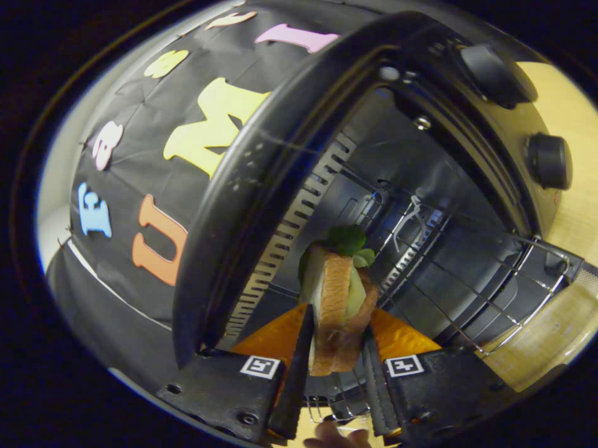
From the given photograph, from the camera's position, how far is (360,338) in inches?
3.80

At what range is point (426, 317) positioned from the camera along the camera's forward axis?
15.7 cm

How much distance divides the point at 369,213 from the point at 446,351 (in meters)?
0.247

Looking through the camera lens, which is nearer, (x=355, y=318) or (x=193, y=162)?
(x=355, y=318)

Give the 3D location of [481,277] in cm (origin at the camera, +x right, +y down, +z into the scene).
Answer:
(15.7, 5.4, 11.9)

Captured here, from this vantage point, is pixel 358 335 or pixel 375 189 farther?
pixel 375 189

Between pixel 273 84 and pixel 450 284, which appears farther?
pixel 273 84

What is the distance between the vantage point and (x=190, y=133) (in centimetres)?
51.4

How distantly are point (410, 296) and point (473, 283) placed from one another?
85mm

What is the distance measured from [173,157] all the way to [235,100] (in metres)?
0.277

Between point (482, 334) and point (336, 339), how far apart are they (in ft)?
0.423

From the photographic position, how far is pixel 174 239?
1.910ft

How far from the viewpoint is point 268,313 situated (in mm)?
240

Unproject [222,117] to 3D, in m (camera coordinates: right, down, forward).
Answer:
(-0.241, -0.354, 0.493)

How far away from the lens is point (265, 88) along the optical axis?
0.456m

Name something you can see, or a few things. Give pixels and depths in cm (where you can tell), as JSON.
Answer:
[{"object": "wire rack", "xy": [468, 292]}, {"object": "toaster oven", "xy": [256, 186]}, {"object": "sandwich", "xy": [337, 311], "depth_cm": 9.8}, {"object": "tabletop", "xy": [593, 186]}]

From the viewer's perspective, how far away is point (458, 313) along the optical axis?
124 mm

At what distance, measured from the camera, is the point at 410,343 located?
74 mm
